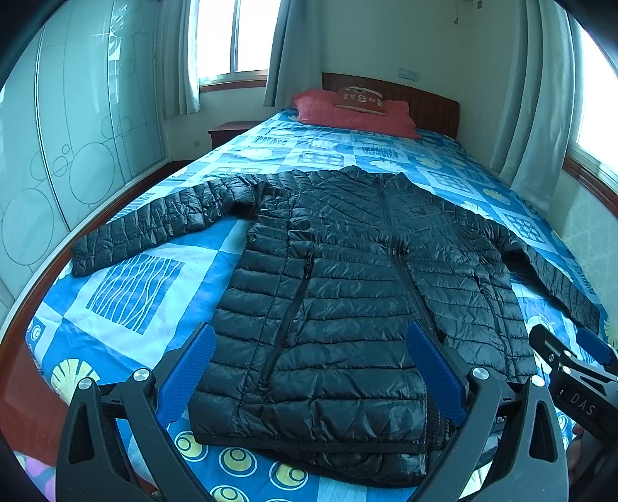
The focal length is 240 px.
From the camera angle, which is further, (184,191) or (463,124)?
(463,124)

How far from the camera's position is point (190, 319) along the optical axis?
27.3 centimetres

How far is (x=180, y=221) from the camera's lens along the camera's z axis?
1.298 ft

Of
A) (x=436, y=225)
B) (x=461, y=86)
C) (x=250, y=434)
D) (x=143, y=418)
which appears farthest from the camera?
(x=461, y=86)

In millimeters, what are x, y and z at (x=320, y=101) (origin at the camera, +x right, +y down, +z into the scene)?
(58, -1046, 1336)

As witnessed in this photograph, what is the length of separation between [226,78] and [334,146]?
164.0cm

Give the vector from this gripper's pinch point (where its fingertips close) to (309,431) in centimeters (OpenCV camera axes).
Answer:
(-0.2, 10.5, 2.2)

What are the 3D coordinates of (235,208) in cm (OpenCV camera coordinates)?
(-14.5, -9.2, 42.4)

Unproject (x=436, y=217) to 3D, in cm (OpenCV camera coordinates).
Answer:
(29.4, -9.5, 50.1)

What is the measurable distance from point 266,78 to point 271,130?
91.0 cm

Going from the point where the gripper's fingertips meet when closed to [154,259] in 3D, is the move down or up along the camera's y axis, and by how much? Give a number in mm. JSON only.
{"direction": "up", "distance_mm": 31}

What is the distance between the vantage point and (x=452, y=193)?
66.1 centimetres

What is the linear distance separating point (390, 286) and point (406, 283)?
0.035 m

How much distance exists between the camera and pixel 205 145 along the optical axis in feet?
6.366

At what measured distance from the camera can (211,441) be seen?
0.148m

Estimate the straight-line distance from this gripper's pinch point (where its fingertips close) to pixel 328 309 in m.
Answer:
0.152

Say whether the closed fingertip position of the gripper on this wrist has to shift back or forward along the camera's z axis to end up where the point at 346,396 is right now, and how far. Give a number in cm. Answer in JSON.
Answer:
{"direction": "forward", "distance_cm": 4.4}

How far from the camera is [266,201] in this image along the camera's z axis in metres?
0.461

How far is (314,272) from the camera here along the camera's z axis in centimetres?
32.8

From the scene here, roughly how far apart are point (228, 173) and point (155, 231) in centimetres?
32.3

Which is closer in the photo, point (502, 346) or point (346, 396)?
point (346, 396)

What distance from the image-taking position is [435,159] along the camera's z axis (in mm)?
985

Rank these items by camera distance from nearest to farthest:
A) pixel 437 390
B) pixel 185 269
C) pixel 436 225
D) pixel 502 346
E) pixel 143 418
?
pixel 143 418 → pixel 437 390 → pixel 502 346 → pixel 185 269 → pixel 436 225

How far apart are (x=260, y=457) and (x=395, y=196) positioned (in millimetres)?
581

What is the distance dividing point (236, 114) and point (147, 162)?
1.035 meters

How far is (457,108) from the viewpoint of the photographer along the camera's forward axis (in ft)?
4.504

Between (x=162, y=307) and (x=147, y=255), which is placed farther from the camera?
(x=147, y=255)
